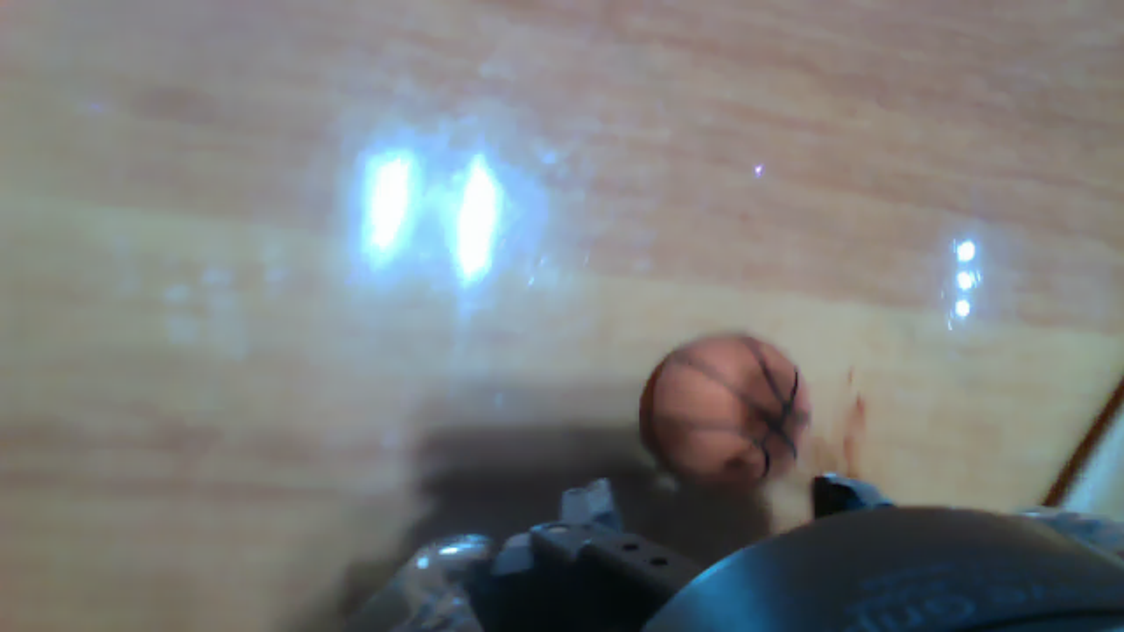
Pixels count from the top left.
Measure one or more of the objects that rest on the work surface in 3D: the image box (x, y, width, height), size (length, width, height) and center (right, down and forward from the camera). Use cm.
- small orange basketball: [639, 334, 172, 154]; [5.5, 5.3, 5.8]; [5.9, 3.5, 31.0] cm

